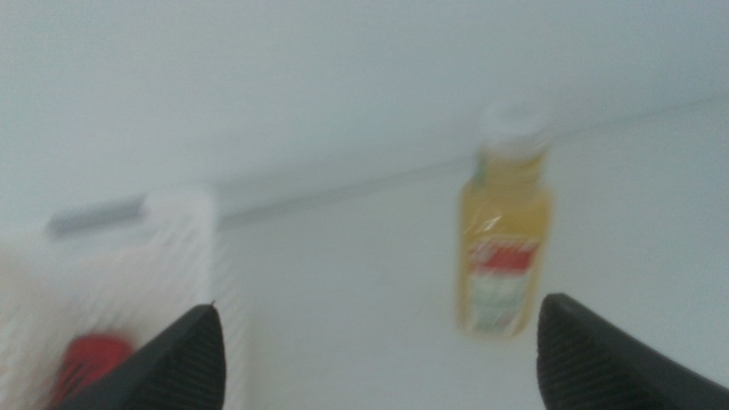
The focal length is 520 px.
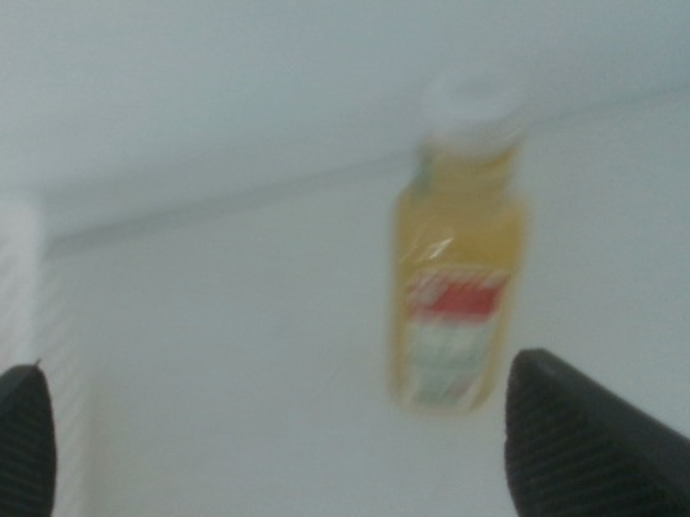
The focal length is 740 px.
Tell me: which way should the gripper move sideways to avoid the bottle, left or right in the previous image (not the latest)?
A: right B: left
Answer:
B: left
